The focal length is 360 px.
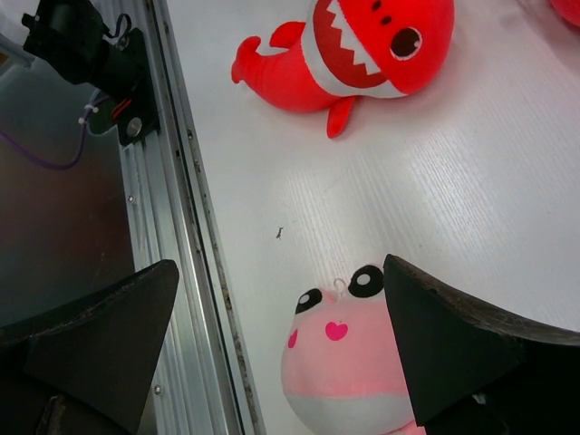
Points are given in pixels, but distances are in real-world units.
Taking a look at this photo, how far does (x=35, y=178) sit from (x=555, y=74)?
726mm

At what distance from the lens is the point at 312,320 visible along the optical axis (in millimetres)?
258

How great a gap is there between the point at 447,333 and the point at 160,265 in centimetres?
9.9

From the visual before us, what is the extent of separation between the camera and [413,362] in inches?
4.45

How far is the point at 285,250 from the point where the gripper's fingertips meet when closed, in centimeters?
20.8

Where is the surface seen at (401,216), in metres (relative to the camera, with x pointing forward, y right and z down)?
(0.312, 0.095, -0.004)

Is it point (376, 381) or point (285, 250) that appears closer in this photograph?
point (376, 381)

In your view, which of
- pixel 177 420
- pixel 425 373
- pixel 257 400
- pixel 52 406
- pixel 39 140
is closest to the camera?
pixel 52 406

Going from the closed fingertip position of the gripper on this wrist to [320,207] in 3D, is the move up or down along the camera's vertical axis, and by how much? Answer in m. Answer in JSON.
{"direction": "up", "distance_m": 0.032}

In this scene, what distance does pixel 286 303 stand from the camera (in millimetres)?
343

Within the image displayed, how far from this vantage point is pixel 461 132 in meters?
0.305

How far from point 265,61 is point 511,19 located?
8.65 inches

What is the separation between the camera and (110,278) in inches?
18.24

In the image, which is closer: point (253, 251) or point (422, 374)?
point (422, 374)

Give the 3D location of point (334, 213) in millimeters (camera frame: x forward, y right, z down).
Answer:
(342, 41, -6)

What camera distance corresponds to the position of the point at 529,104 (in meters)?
0.285

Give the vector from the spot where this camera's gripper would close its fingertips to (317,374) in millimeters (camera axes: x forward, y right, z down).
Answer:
(88, 22, 84)

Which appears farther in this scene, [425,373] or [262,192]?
[262,192]

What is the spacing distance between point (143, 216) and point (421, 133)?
346mm

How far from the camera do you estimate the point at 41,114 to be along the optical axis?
0.649 meters

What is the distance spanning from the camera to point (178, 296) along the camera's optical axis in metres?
0.405

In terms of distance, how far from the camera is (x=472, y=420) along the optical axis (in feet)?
0.253

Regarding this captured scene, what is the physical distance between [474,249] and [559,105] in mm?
130

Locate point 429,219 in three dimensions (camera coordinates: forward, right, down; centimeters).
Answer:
(30.1, 11.6, 0.0)

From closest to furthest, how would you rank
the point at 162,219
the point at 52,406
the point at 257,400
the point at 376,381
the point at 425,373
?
the point at 52,406 → the point at 425,373 → the point at 376,381 → the point at 257,400 → the point at 162,219

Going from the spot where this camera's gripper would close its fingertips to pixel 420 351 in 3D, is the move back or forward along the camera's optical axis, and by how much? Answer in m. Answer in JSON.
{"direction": "back", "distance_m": 0.043}

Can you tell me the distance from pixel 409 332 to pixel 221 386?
0.955 ft
